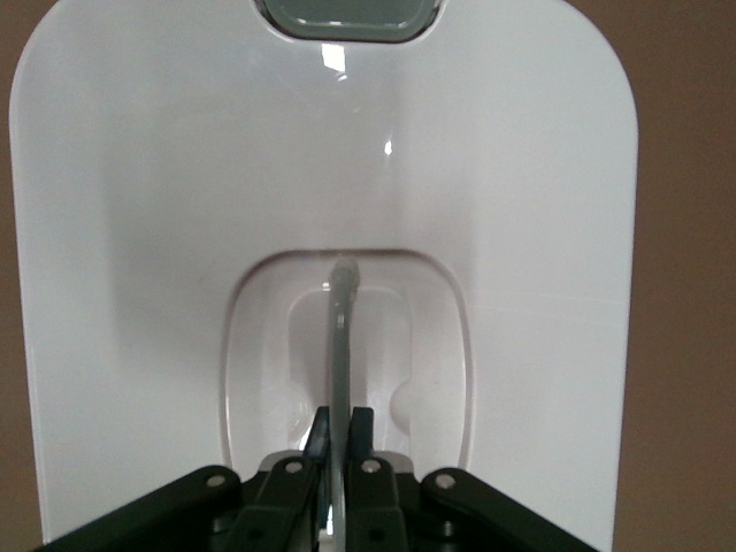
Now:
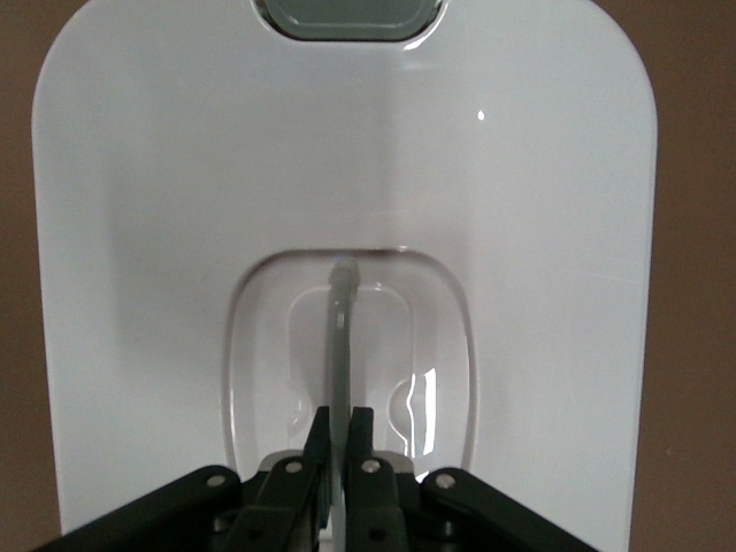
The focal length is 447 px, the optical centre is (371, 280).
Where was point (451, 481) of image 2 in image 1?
on the gripper
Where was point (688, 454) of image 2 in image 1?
[628, 432]
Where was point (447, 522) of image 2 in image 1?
on the gripper
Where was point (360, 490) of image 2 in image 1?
on the gripper
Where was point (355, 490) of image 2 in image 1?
on the gripper
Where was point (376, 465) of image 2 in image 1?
on the gripper
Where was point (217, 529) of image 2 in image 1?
on the gripper
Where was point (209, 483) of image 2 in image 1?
on the gripper
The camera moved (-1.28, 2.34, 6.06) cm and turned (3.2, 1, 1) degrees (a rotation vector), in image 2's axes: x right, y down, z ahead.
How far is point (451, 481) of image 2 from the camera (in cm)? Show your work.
In image 1: it moves with the camera, so can't triangulate
Estimated depth ~ 10.9 cm
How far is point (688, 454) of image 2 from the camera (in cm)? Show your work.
In image 1: (628, 432)
Lens distortion: small
Without the rotation = (628, 432) rotated by (-3.2, -1, -1) degrees = (626, 454)
Parallax in x = 626 - 688 = -62 px
Pixels from centre = 626 - 371 = 255 px
Depth = (focal length * move right - pixels from centre * move ahead) / parallax = (447 * (-1.28) - 255 * 6.06) / (-62) = (-572.16 - 1545.3) / (-62) = -2117.46 / (-62) = 34.2 cm
